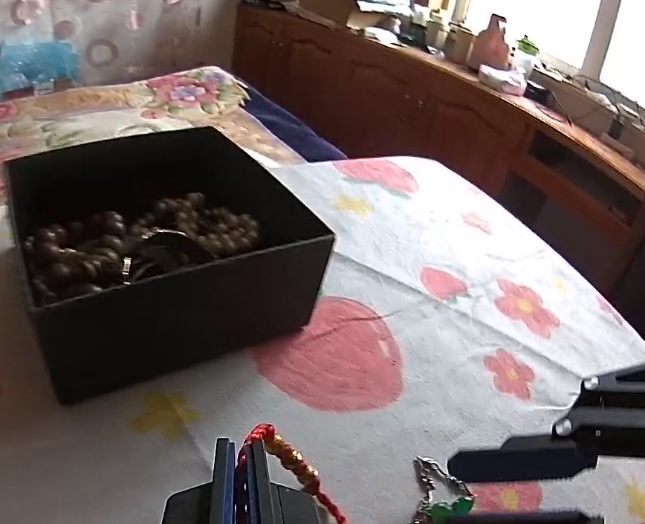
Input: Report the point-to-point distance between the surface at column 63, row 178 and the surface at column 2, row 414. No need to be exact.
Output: The actual distance between the surface at column 63, row 178 and the surface at column 2, row 414 is close to 0.13 meters.
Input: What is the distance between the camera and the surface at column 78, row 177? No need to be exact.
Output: The estimated depth of the surface at column 78, row 177 from the camera is 0.22 meters.
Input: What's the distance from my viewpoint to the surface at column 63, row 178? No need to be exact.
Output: By my estimate, the surface at column 63, row 178 is 0.22 meters from the camera.
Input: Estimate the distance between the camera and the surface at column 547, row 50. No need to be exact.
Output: From where the picture was taken, the surface at column 547, row 50 is about 1.52 meters away.
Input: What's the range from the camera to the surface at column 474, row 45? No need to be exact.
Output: The camera is separated from the surface at column 474, row 45 by 1.47 meters.
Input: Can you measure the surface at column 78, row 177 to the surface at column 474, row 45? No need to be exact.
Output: Taking depth into account, the surface at column 78, row 177 and the surface at column 474, row 45 are 1.62 meters apart.
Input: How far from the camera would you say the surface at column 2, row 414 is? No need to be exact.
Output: From the viewpoint of this photo, the surface at column 2, row 414 is 0.14 meters away.
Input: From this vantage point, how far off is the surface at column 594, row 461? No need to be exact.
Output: The surface at column 594, row 461 is at a depth of 0.14 meters.
